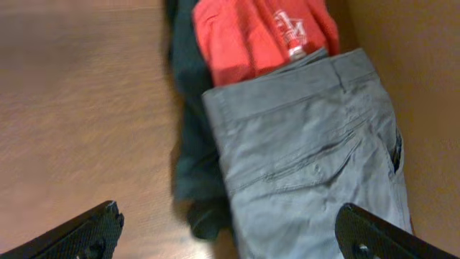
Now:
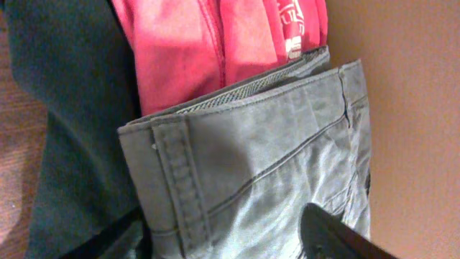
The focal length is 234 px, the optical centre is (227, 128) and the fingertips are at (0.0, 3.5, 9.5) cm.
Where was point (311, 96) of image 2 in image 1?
[305, 76]
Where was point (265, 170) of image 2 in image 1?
[268, 110]
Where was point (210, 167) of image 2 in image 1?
[238, 104]
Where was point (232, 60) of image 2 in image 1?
[256, 66]
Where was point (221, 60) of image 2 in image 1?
[251, 68]
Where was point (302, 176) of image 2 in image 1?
[295, 115]
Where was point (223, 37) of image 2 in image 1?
[251, 57]
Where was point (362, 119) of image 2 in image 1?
[368, 89]
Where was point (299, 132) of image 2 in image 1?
[294, 94]
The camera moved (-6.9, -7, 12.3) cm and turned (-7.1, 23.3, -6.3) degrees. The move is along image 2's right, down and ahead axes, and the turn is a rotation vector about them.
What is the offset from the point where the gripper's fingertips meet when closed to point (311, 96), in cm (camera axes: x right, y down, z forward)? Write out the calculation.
Same point in image 1: (305, 76)
Lens distortion: small
With the camera's turn undone = (305, 76) rotated by (7.1, -23.3, 6.3) degrees = (215, 52)
Disparity in x = 215 - 311 = -96 px
Pixels from centre = 215 - 227 = -12 px
Depth = (focal length · move right - pixels from centre · move ahead) / disparity = (234 · (-6.9) - (-12) · 12.3) / (-96) = (-1614.6 - (-147.6)) / (-96) = -1467 / (-96) = 15.3 cm
Right of the camera = (x - centre x) · depth / focal length = (311 - 227) · 15.3 / 234 = 5.5 cm
Down from the camera = (y - centre y) · depth / focal length = (96 - 128) · 15.3 / 234 = -2.1 cm
From the fingertips = (right, down, depth) - fingertips = (5.5, -2.1, 15.3) - (0.0, 3.5, 9.5) = (5.5, -5.6, 5.8) cm
Is that point where the fingertips would close? no
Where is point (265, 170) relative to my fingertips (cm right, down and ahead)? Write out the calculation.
Same point in image 1: (268, 110)
Lens distortion: small
With the camera's turn undone = (268, 110) rotated by (7.1, -23.3, 6.3) degrees = (175, 79)
Disparity in y = 79 - 170 = -91 px
Pixels from centre = 79 - 128 = -49 px
Depth = (focal length · move down - pixels from centre · move ahead) / disparity = (234 · (-7) - (-49) · 12.3) / (-91) = (-1638 - (-602.7)) / (-91) = -1035.3 / (-91) = 11.4 cm
Right of the camera = (x - centre x) · depth / focal length = (265 - 227) · 11.4 / 234 = 1.9 cm
Down from the camera = (y - centre y) · depth / focal length = (170 - 128) · 11.4 / 234 = 2.0 cm
From the fingertips = (right, down, depth) - fingertips = (1.9, 2.0, 11.4) - (0.0, 3.5, 9.5) = (1.9, -1.5, 1.9) cm
Is that point where the fingertips would close? no
